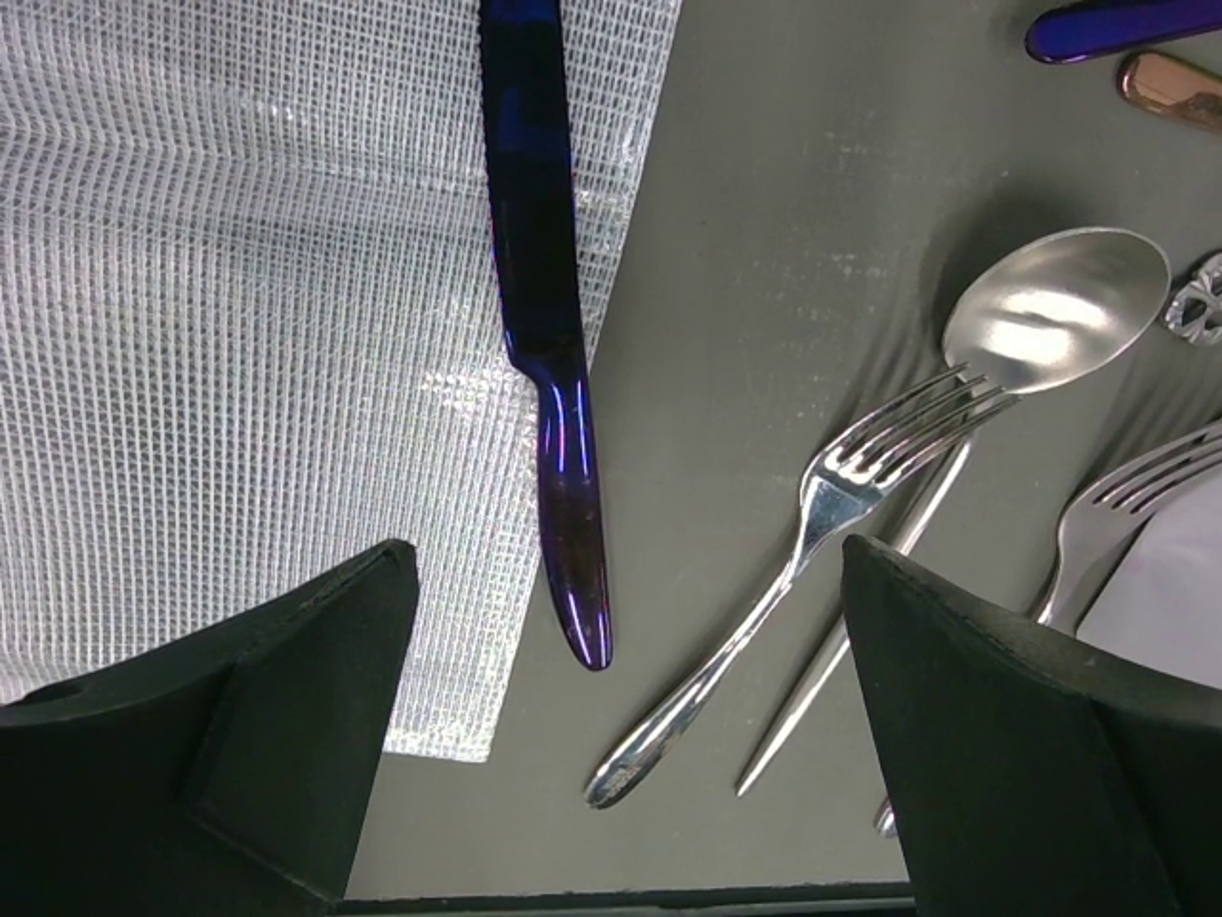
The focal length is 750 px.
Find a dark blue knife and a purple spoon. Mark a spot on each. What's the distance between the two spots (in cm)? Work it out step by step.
Dark blue knife: pixel (520, 29), depth ~ 15.1 cm
Purple spoon: pixel (1083, 29), depth ~ 15.5 cm
Difference across the image ~ 11.8 cm
Depth difference = 15.5 - 15.1 = 0.4 cm
Total distance = sqrt(difference across the image**2 + depth difference**2) = sqrt(11.8**2 + 0.4**2) = 11.8 cm
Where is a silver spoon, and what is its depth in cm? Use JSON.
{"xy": [1066, 300], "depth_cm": 17.3}
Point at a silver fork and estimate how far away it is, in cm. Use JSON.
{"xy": [913, 428], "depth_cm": 20.7}
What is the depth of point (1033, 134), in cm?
17.4
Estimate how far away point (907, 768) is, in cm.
11.3
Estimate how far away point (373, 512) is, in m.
0.203
